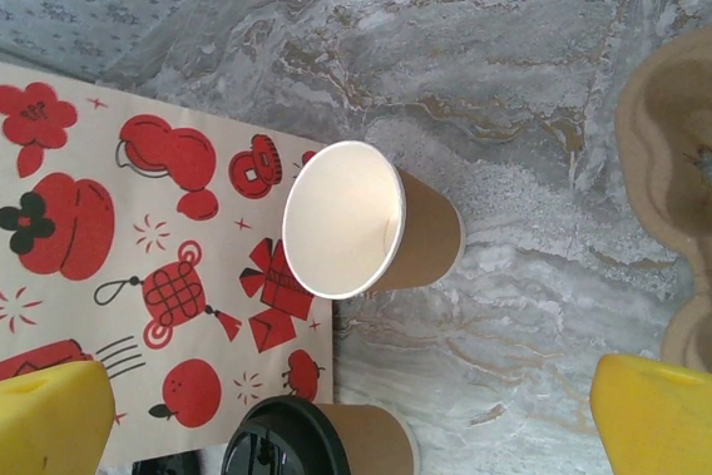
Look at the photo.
1. If a grasp were aimed at the exact centre of this view, on which side of the tan pulp carrier would the gripper close, left or right?
[a] left [b] right
[a]
2. If only the left half of the picture were kept, would the red-and-white printed paper bag at (132, 262) be cropped out?
[a] yes [b] no
[b]
3. After a quarter turn to the left, which edge would the red-and-white printed paper bag at (132, 262) be closer to, the bottom or top?
[a] top [b] bottom
[b]
